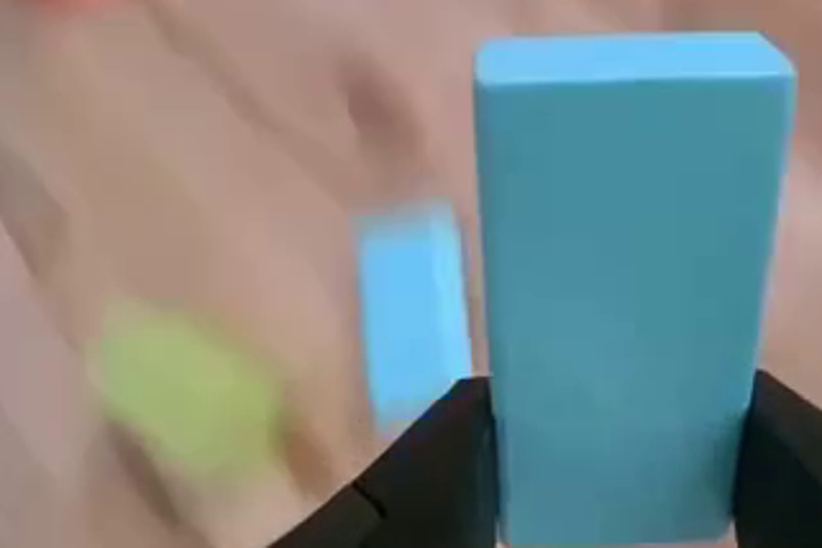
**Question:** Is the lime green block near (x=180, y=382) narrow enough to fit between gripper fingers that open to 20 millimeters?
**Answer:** No

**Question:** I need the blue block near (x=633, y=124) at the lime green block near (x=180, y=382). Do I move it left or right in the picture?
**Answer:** Left

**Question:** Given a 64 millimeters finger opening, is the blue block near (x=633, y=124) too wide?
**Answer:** No

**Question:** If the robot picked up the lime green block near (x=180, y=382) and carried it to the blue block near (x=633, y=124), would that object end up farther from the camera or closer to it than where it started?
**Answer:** Closer

